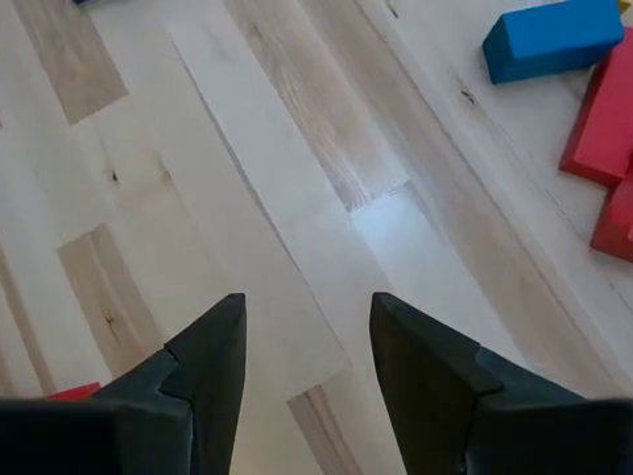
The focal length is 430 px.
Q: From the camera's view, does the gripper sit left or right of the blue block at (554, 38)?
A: left
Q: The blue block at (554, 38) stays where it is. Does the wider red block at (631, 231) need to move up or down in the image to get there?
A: up
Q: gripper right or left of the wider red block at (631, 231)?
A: left
